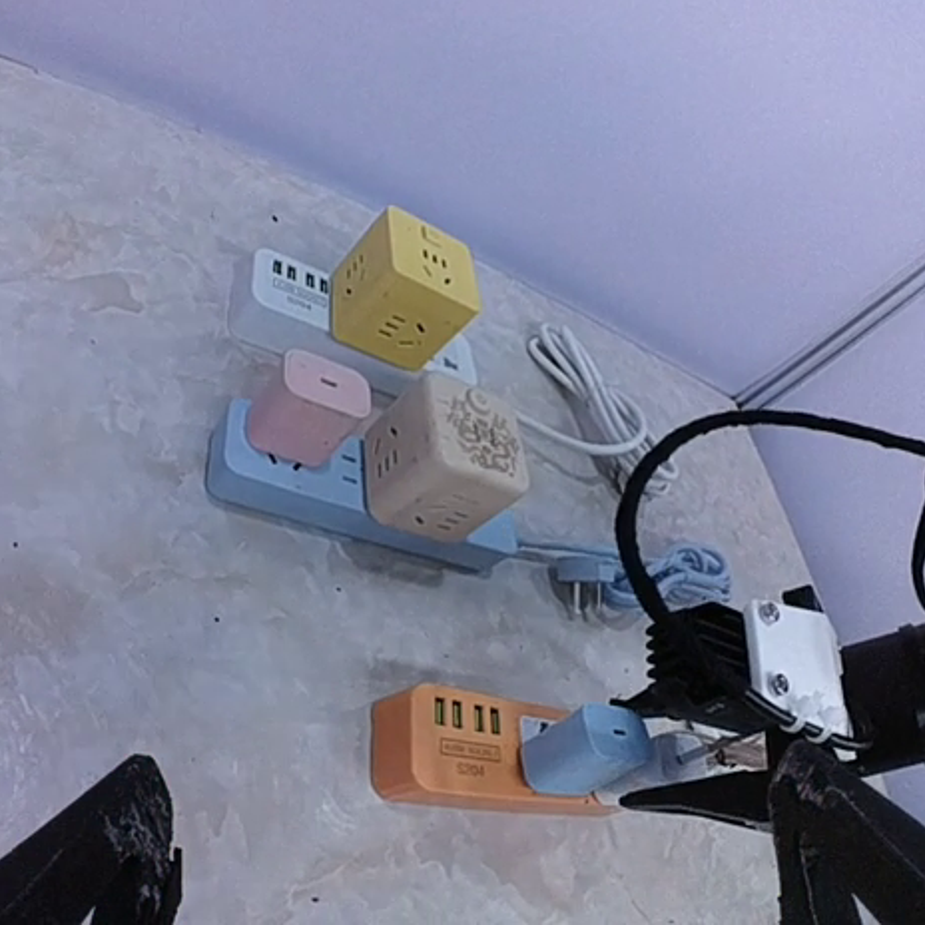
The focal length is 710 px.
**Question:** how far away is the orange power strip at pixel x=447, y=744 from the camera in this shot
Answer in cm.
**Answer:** About 28.1 centimeters.

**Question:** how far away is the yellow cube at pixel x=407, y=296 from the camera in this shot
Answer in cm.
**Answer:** About 35.7 centimeters.

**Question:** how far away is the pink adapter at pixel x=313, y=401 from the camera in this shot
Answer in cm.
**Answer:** About 28.8 centimeters.

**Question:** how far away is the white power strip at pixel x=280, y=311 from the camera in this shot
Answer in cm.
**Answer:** About 36.6 centimeters.

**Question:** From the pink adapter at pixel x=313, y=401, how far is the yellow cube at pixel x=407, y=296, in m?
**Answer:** Best guess: 0.096 meters.

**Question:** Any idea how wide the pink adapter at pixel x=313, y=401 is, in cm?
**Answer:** 4.1 centimeters, roughly.

